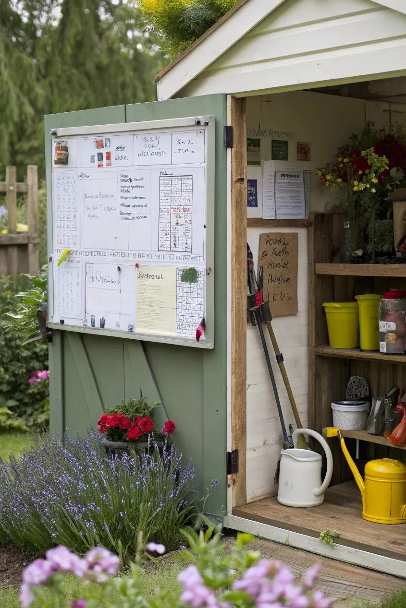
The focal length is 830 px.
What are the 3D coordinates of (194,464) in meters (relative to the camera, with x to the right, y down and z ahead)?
(-0.05, 0.90, 4.66)

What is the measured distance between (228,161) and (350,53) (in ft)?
2.79

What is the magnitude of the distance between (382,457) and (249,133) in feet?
7.24

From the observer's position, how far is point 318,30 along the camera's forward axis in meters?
4.01

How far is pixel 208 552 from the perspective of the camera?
91.1 inches

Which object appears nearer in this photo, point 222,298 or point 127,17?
point 222,298

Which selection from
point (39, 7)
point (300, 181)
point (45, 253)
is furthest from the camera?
point (39, 7)

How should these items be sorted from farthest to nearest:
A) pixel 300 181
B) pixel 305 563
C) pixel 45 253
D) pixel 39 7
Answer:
pixel 39 7 > pixel 45 253 > pixel 300 181 > pixel 305 563

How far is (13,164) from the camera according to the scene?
12510 millimetres

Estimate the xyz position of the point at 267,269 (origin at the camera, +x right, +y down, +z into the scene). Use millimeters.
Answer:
(379, -201, 4869)

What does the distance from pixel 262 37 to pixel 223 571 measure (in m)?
2.93

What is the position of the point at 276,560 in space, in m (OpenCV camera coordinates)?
(0.36, 1.25, 4.05)

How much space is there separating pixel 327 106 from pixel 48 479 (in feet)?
9.21

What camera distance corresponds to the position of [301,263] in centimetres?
509

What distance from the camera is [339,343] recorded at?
16.5 ft

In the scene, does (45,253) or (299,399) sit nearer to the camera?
(299,399)

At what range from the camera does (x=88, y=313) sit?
5.13m

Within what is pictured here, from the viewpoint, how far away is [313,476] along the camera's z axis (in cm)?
467

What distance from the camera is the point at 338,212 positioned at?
5203mm

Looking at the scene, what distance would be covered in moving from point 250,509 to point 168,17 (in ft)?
10.0

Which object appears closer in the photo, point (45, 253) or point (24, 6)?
point (45, 253)

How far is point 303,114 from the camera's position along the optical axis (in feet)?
16.5

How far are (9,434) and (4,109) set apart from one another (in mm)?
6169
